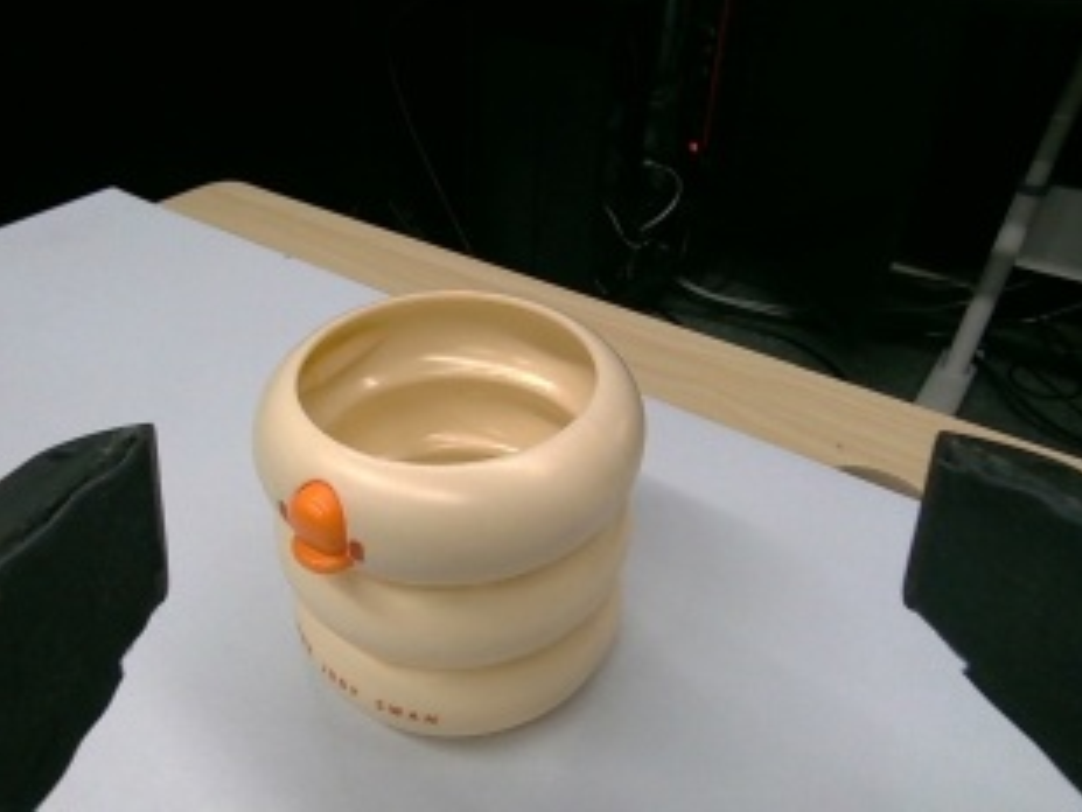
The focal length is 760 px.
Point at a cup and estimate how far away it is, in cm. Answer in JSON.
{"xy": [453, 498], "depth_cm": 16.7}
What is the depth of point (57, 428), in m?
0.343
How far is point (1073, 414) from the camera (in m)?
1.350
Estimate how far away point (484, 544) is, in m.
0.170
